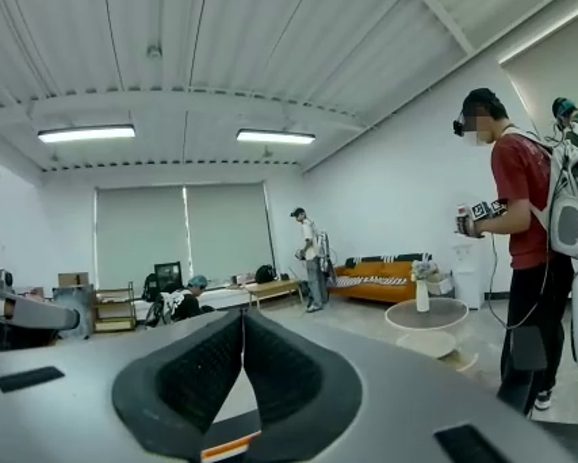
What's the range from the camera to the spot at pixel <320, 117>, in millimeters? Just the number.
2656

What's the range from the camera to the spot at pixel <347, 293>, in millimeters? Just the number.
3270

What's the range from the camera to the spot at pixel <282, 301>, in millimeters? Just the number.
4001

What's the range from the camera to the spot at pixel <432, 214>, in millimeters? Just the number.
2604

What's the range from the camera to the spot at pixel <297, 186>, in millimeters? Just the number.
4778

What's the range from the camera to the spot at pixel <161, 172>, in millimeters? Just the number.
3317

